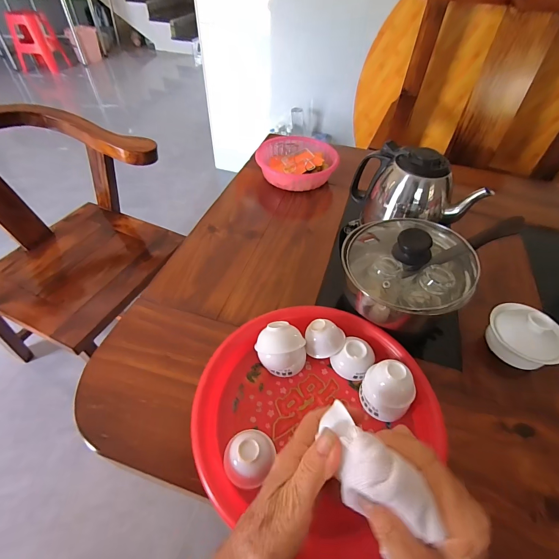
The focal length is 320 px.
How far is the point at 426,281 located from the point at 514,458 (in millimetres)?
207

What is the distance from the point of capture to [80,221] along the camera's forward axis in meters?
1.109

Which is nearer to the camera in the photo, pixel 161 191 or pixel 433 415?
pixel 433 415

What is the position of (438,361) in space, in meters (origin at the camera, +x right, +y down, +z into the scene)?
(0.295, 0.152, 0.588)

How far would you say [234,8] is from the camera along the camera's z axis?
156.9 centimetres

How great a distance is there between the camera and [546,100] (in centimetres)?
119.3

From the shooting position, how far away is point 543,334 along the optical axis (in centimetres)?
37.2

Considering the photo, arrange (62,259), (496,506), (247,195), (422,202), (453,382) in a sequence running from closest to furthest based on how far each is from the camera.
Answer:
(496,506) → (453,382) → (422,202) → (247,195) → (62,259)

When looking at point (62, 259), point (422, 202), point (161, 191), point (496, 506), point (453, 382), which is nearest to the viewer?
point (496, 506)

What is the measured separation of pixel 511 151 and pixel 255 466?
1637 millimetres

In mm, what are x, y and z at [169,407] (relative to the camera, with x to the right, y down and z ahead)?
(-124, 144, 357)

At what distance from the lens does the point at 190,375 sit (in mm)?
387

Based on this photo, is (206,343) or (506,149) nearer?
(206,343)

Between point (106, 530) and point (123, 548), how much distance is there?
0.065m

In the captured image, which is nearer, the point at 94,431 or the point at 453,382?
the point at 94,431

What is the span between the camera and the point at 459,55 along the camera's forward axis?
125.9 centimetres

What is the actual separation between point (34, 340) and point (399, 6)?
6.067ft

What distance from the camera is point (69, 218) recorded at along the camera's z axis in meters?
1.110

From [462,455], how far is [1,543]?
1.151 metres

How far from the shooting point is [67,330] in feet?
2.644

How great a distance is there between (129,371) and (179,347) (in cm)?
6.3

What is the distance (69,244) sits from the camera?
104.7 centimetres

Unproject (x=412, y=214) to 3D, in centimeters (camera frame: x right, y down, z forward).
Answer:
(20.8, -10.2, 49.5)
